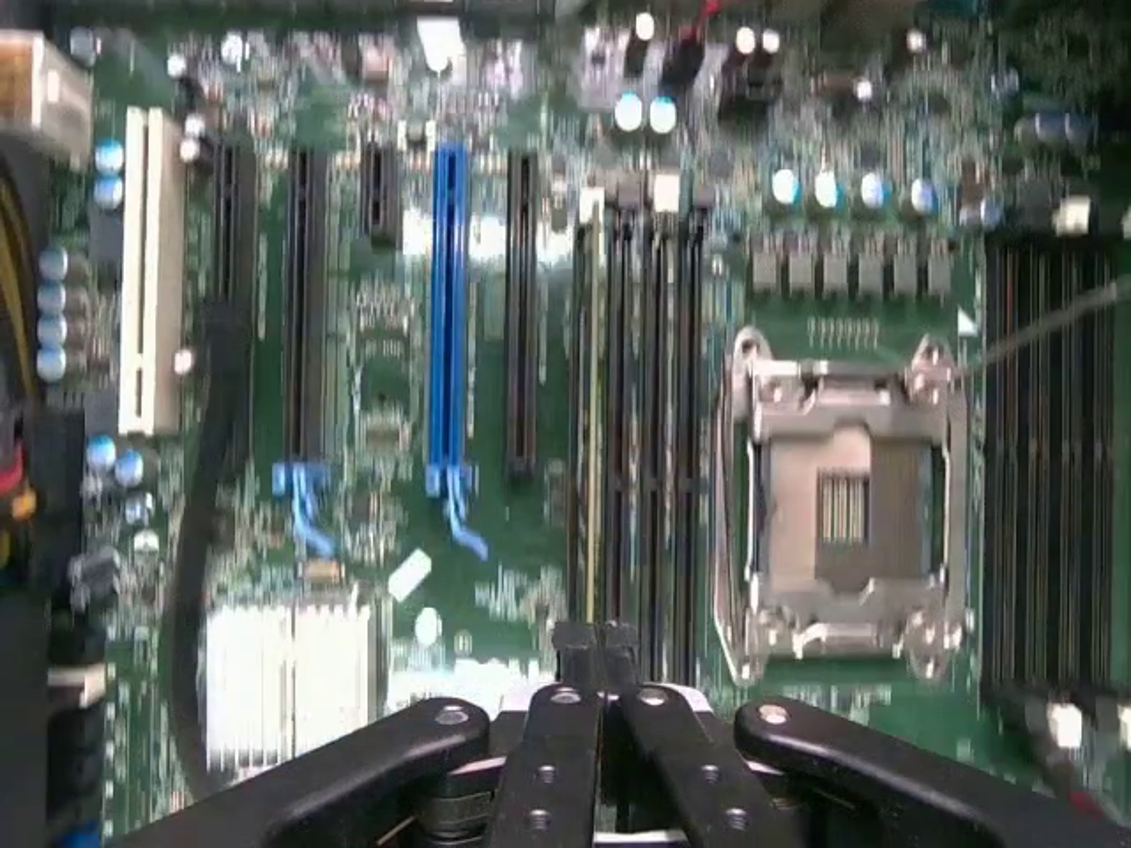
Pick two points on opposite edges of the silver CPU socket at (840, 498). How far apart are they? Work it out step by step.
Actual span ≈ 8.5 cm
Opposite edges: (840, 363), (840, 656)
Apparent span = 656 − 363 = 293 px
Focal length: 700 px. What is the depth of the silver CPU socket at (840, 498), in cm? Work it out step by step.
Depth = focal length × actual span / apparent span = 700 × 8.5 / 293 = 20.3 cm
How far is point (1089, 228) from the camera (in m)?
0.193
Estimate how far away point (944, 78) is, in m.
0.210
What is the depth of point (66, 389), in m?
0.194
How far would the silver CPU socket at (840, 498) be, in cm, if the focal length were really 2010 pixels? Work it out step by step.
Depth = focal length × actual span / apparent span = 2010 × 8.5 / 293 = 58.3 cm
